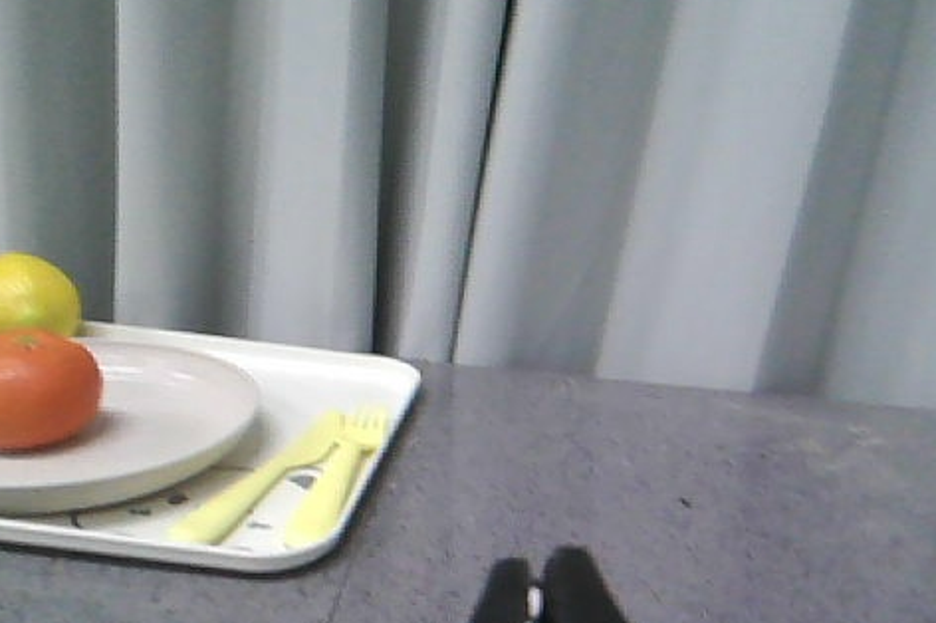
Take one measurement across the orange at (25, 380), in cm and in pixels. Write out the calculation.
True span: about 6.2 cm
Edge pixels: (25, 330), (25, 449)
Apparent span = 449 - 330 = 119 px
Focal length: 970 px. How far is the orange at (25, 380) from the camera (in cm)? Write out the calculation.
Distance = focal length * true span / apparent span = 970 * 6.2 / 119 = 50.5 cm
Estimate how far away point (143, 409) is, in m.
0.581
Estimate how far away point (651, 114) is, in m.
0.699
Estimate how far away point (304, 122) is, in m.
0.672
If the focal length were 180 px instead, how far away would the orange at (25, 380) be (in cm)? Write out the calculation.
Distance = focal length * true span / apparent span = 180 * 6.2 / 119 = 9.4 cm
